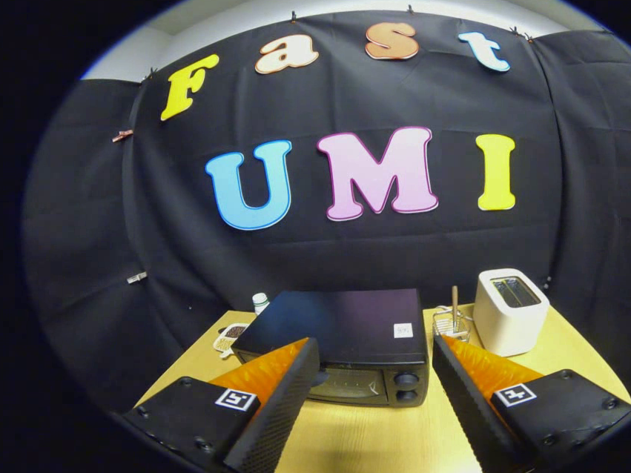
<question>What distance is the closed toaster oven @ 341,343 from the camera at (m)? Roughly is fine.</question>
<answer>0.35 m</answer>
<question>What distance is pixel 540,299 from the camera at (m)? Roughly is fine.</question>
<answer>0.31 m</answer>
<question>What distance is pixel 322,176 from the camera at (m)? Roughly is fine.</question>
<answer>0.79 m</answer>
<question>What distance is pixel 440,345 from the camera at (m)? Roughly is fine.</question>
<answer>0.11 m</answer>
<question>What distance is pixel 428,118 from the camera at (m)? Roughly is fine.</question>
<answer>0.65 m</answer>
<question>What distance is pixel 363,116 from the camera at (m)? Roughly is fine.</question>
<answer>0.70 m</answer>
